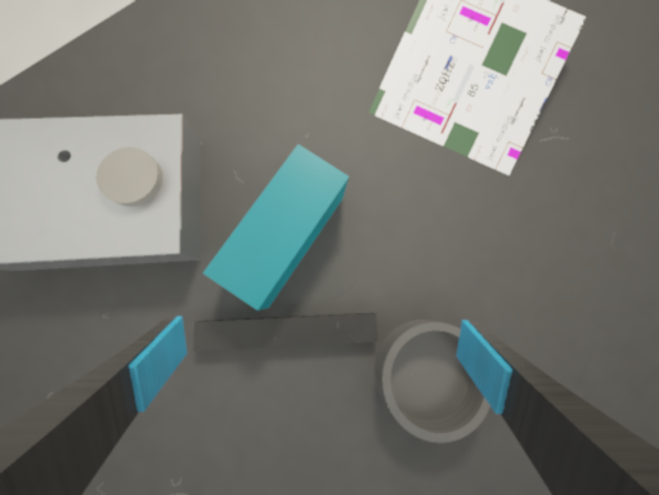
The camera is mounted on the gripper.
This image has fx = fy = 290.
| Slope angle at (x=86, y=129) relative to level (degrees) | 0 |
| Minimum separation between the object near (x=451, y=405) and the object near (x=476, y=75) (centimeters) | 12.2 |
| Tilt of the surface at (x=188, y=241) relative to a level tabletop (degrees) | 90 |
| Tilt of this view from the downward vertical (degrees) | 10 |
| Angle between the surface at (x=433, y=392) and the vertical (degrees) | 90 |
